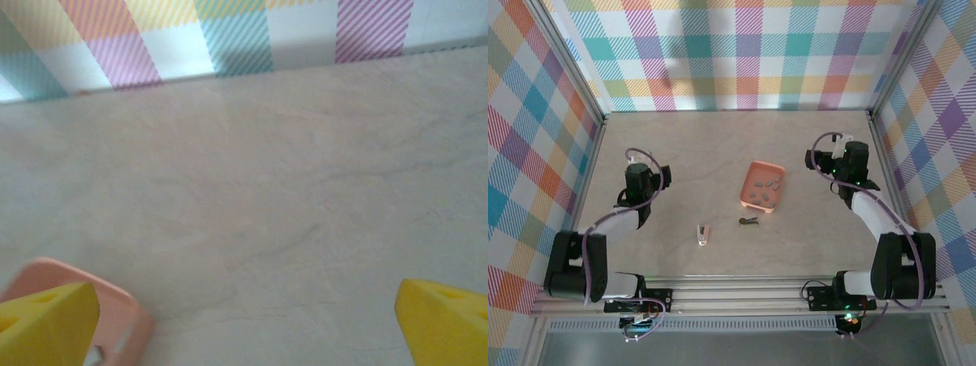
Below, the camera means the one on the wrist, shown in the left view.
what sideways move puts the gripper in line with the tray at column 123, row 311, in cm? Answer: left by 10.9 cm
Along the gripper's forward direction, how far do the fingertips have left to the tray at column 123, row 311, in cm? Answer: ~12.3 cm
